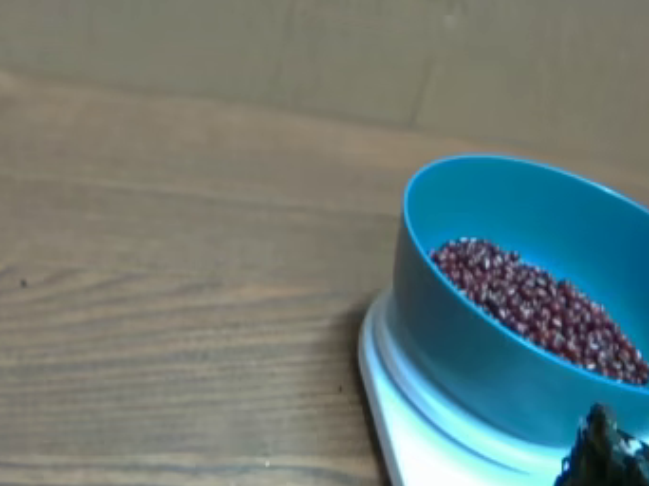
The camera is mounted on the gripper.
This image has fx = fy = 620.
Which way should you move, and how far in each direction, so you point directly at the white scale at column 473, row 475? -> 8.1 cm right, then 14.0 cm down
How far forward, along the gripper's axis, is the bowl at column 507, row 200 from the tips of the jaws? -> 26.0 cm
Distance from the jaw tips to the white scale at column 473, row 475 along the approach axis? -> 12.5 cm
teleop check: sideways distance from claw to the bowl at column 507, row 200? -> 12.7 cm right
